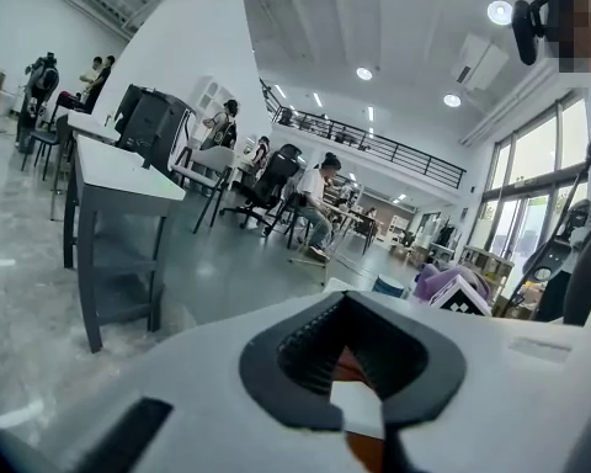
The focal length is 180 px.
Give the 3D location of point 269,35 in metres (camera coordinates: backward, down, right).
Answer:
(-4.661, -7.340, -1.533)

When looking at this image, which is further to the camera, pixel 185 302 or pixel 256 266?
pixel 256 266

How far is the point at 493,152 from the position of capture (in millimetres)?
3252

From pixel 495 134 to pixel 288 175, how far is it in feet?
21.144

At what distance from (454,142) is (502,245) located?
458.1cm

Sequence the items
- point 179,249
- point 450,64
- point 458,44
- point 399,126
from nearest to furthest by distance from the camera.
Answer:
point 179,249 → point 458,44 → point 450,64 → point 399,126

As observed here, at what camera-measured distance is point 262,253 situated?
1.876 meters

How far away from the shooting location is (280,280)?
150.5 centimetres

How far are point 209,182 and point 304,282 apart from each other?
118.6cm

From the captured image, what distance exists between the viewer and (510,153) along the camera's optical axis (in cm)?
247.6

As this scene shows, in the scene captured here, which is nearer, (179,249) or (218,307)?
(218,307)

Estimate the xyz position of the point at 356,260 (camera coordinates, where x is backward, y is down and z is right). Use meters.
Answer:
(-2.897, 0.408, 0.962)

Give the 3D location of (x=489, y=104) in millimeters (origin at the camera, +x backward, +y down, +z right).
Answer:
(-2625, -3759, 5549)

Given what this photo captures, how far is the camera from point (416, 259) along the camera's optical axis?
185.05 inches

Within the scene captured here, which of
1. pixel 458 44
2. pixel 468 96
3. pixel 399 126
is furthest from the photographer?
pixel 399 126

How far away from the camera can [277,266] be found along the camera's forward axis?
67.78 inches

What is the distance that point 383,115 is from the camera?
544.6 centimetres

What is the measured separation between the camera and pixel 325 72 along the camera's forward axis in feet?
17.555

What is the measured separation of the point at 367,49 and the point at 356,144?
11.181 ft

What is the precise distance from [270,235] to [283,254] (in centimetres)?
50.7

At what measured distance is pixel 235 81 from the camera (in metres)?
3.226

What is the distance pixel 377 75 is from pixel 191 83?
233.82 inches

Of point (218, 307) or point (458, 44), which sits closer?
point (218, 307)
